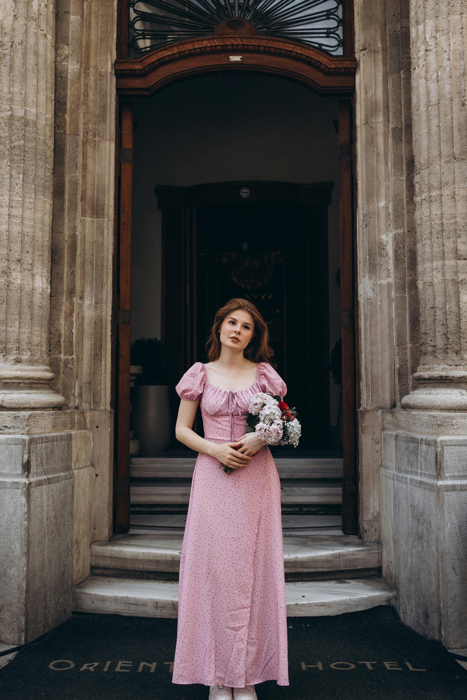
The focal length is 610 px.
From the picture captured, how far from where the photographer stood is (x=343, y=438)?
4.97 metres

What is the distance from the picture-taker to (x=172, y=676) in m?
3.22

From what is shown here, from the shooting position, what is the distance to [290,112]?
9017 millimetres

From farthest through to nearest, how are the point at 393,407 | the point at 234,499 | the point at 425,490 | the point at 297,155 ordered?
the point at 297,155 > the point at 393,407 > the point at 425,490 > the point at 234,499

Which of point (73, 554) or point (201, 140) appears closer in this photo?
point (73, 554)

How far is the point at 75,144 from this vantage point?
15.7ft

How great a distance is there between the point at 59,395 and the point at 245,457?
2.05 metres

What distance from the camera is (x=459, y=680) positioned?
124 inches

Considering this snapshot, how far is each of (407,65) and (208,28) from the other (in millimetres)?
1693

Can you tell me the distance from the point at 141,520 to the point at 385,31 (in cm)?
452

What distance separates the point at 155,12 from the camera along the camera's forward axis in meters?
10.1

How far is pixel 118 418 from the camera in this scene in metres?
4.97

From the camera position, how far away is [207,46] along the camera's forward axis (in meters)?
4.95

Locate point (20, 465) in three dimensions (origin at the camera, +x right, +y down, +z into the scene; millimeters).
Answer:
(-1297, 705, 3771)

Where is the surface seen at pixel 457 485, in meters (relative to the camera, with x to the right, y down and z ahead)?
(1.34, 0.81, 3.67)

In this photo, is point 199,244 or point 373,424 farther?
point 199,244

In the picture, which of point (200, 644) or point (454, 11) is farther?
point (454, 11)

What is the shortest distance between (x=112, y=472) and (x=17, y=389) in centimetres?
107

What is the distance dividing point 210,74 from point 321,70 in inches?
36.4

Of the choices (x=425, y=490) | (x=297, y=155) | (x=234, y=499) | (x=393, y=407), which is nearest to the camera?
(x=234, y=499)

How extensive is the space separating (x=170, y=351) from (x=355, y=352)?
13.5ft

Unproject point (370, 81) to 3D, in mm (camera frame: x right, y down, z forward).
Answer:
(1107, -2167, 4843)

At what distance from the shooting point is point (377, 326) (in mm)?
4730
